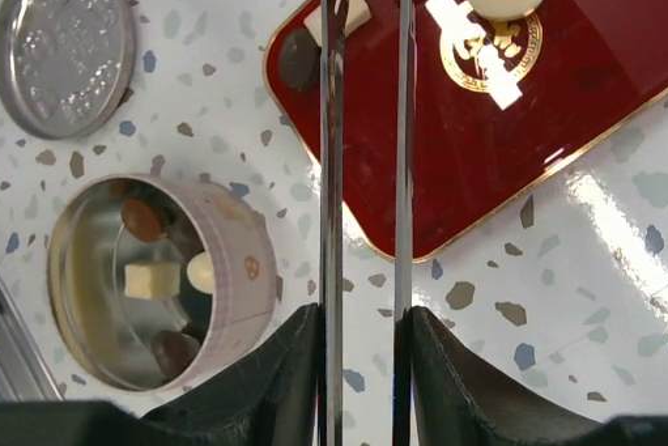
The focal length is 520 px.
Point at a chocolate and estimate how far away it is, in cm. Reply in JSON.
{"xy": [300, 52], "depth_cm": 30.6}
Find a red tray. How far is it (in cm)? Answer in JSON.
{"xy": [639, 9], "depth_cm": 26.1}
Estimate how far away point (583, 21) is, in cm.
26.9
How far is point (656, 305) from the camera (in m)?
0.266
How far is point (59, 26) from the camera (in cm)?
39.7
